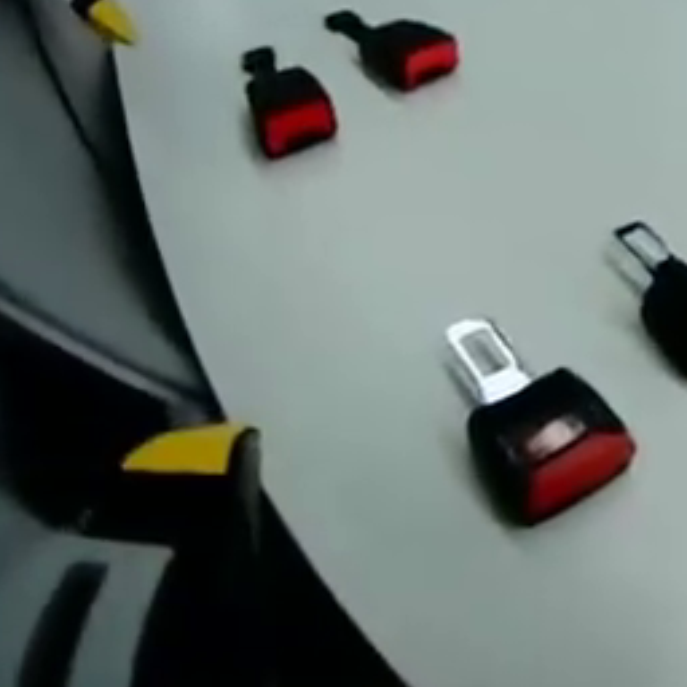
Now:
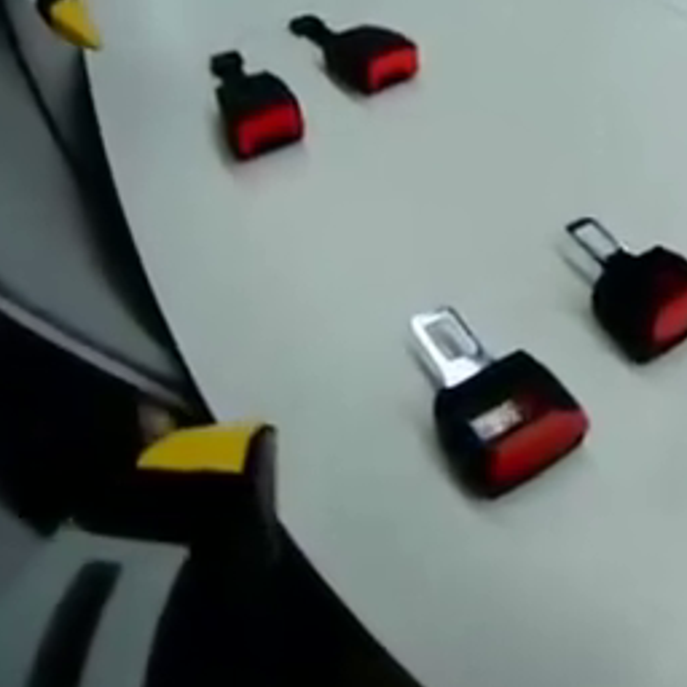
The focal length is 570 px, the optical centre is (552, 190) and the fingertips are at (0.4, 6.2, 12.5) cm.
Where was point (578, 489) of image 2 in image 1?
[623, 517]
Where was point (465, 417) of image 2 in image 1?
[501, 439]
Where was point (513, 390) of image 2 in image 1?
[555, 410]
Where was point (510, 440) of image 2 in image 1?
[550, 465]
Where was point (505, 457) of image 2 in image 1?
[545, 483]
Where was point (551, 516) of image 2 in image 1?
[593, 545]
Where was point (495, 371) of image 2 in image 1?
[535, 389]
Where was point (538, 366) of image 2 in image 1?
[581, 384]
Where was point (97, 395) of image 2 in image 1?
[119, 406]
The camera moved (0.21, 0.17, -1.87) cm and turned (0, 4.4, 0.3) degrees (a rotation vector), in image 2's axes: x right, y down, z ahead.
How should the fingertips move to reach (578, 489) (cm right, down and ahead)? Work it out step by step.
In image 1: (623, 517)
Lens distortion: too large to triangulate
Depth ≈ 20.8 cm
Right of the camera ≈ 1.0 cm
Down from the camera ≈ 12.1 cm
From the fingertips = (right, down, depth) - fingertips = (1.0, 12.1, 20.8) - (0.4, 6.2, 12.5) = (0.6, 5.9, 8.3) cm
If I closed now, would that point be between the fingertips? no
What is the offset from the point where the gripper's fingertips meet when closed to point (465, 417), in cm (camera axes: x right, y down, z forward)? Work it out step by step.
In image 1: (501, 439)
Lens distortion: too large to triangulate
Depth ≈ 20.2 cm
Right of the camera ≈ -3.3 cm
Down from the camera ≈ 8.6 cm
From the fingertips = (right, down, depth) - fingertips = (-3.3, 8.6, 20.2) - (0.4, 6.2, 12.5) = (-3.7, 2.4, 7.7) cm
If I closed now, would that point be between the fingertips? no
